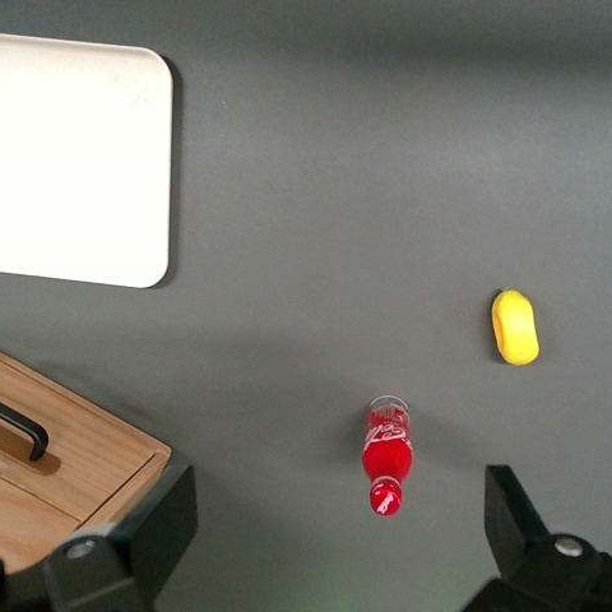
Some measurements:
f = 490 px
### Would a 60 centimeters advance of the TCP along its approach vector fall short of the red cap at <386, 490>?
No

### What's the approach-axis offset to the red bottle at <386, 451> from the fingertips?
313 millimeters

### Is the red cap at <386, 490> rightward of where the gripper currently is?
Yes

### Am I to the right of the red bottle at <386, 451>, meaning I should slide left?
No

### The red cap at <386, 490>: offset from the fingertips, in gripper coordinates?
Right: 27 millimeters, down: 143 millimeters, forward: 260 millimeters

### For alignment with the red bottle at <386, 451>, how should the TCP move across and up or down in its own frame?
Right: 29 millimeters, down: 130 millimeters

